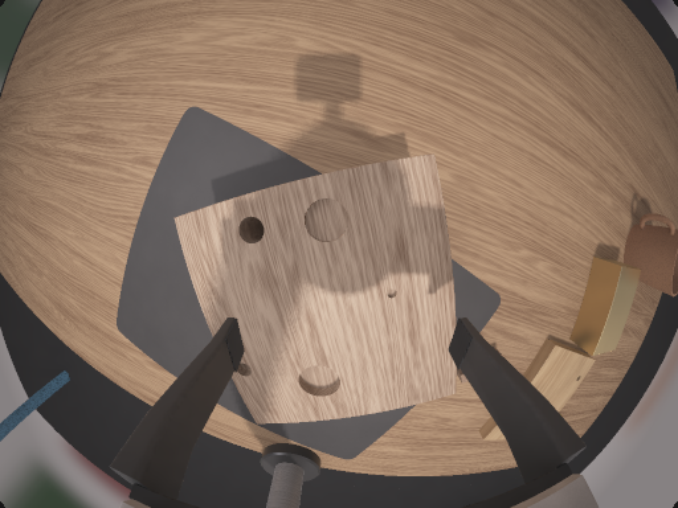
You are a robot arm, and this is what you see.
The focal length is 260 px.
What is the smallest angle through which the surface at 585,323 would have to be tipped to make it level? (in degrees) Approximately 90 degrees.
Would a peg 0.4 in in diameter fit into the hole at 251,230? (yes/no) Yes.
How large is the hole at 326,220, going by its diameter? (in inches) Approximately 1.0 in.
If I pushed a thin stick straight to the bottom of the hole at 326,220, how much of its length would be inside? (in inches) Approximately 0.2 in.
